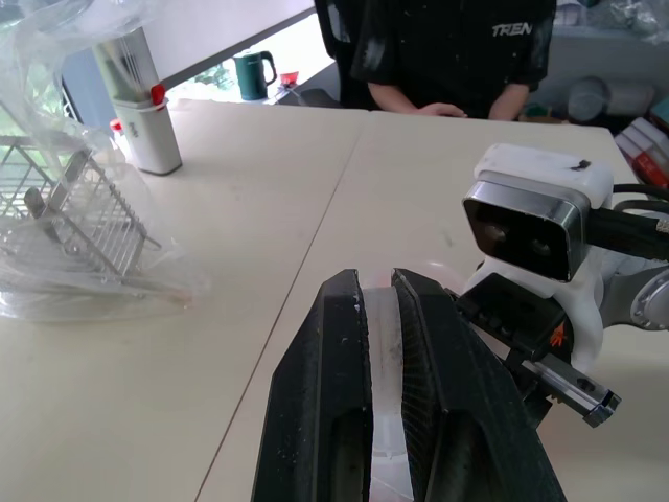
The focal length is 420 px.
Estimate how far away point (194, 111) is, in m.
0.730
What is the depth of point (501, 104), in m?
1.031
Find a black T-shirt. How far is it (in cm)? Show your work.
Pixel: (405, 56)
Opposite edges: (355, 59), (547, 59)
Span in pixels = 547 − 355 = 192 px
Physical span ≈ 45.3 cm
Distance = focal length × physical span ÷ span in pixels = 420 × 45.3 ÷ 192 = 99.1 cm
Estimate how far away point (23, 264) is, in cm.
29.4
